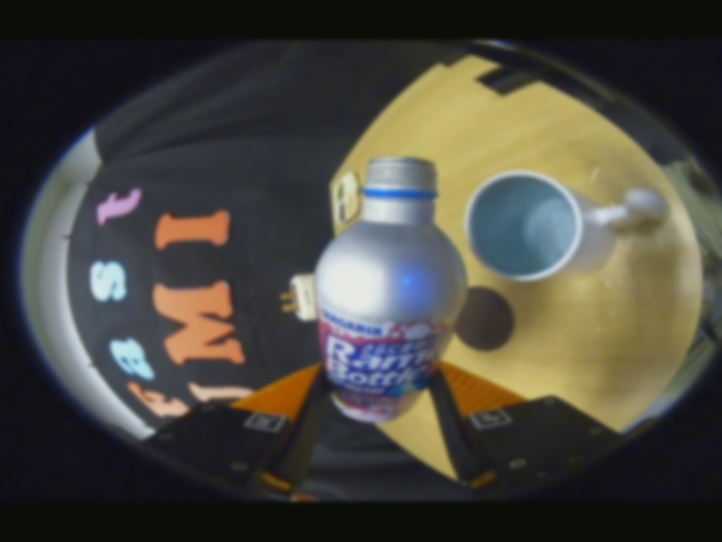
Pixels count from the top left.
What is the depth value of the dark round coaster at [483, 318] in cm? Approximately 20.5 cm.
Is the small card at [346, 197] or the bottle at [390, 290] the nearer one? The bottle.
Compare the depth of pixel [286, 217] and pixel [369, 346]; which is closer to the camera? Pixel [369, 346].
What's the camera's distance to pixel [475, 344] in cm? Approximately 21.4 cm.
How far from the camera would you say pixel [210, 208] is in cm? Approximately 55.8 cm.
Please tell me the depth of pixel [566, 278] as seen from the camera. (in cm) Approximately 12.9 cm.
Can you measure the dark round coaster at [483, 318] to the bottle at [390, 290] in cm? Approximately 17.1 cm.
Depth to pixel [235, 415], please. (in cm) Approximately 6.8 cm.
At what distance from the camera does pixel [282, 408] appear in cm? Approximately 8.4 cm.
